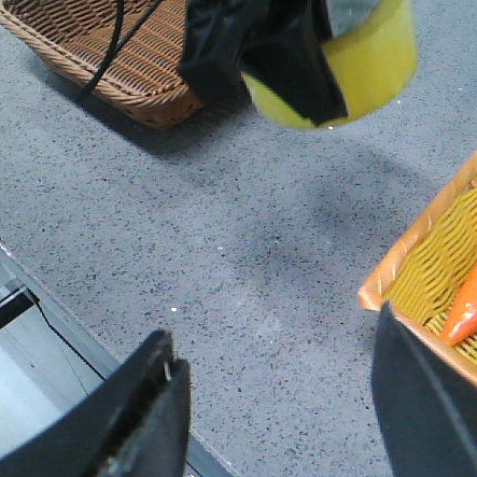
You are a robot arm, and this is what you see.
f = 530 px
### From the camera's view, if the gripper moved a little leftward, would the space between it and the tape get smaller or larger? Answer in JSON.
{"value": "larger"}

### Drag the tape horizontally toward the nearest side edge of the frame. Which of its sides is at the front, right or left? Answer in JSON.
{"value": "right"}

